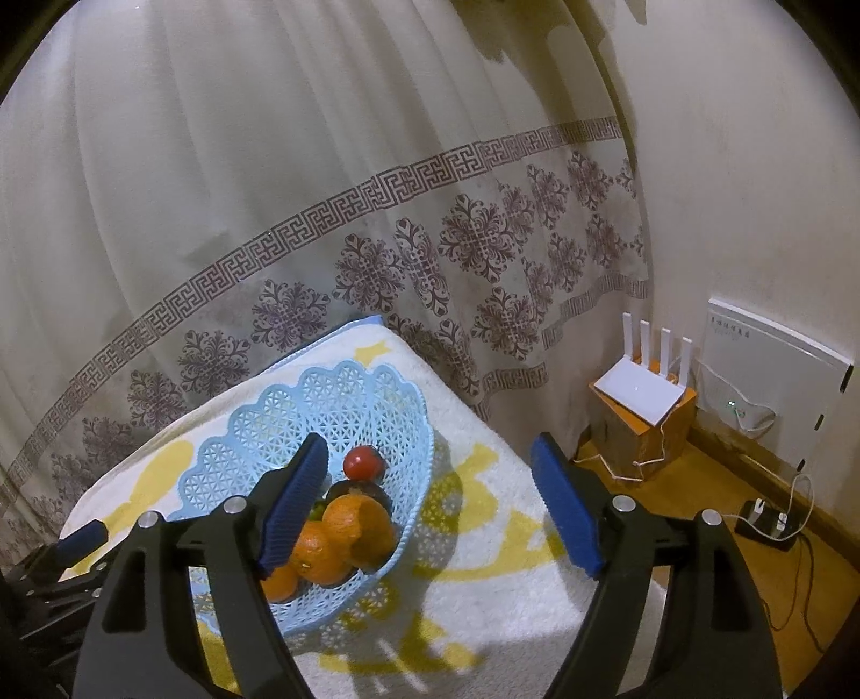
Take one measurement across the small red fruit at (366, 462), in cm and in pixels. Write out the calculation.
True span: about 2.7 cm
Edge pixels: (343, 462), (384, 462)
Apparent span = 384 - 343 = 41 px
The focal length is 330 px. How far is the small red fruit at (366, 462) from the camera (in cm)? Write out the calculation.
Depth = focal length * true span / apparent span = 330 * 2.7 / 41 = 21.7 cm
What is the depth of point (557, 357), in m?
0.741
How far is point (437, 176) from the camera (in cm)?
44.3
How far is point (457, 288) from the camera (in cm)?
52.5
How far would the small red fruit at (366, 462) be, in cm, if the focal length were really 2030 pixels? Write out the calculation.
Depth = focal length * true span / apparent span = 2030 * 2.7 / 41 = 133.7 cm
